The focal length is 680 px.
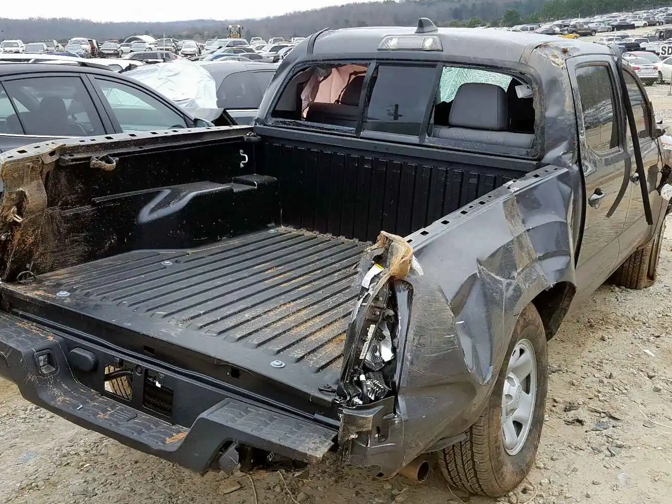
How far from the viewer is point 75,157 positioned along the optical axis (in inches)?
133

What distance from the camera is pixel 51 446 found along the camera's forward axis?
11.4 feet

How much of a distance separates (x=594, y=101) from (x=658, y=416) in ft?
5.93

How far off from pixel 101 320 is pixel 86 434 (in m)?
1.09

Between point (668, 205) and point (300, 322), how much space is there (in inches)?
147

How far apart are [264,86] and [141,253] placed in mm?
6264

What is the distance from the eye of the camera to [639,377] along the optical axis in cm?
432

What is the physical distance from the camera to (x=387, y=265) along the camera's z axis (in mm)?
2209

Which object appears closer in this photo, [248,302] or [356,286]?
[356,286]

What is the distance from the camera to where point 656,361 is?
4.53 metres

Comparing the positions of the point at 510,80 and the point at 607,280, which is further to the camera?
the point at 607,280

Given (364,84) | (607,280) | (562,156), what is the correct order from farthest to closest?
(607,280)
(364,84)
(562,156)

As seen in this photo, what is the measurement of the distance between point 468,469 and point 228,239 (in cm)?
213

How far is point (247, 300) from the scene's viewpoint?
3.19 m

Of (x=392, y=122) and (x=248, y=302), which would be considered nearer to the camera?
(x=248, y=302)

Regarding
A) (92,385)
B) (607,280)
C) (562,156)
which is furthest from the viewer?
(607,280)

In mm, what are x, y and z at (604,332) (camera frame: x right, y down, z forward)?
(1952, 582, 4993)

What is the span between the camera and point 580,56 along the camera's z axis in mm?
3815

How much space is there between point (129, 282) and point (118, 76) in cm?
279

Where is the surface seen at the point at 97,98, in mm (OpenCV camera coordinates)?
(-1900, -1223, 5382)

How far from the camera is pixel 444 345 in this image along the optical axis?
2.27m

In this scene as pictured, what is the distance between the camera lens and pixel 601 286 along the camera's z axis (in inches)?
233

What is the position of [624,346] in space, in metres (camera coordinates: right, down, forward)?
(1.99, 0.65, 4.76)
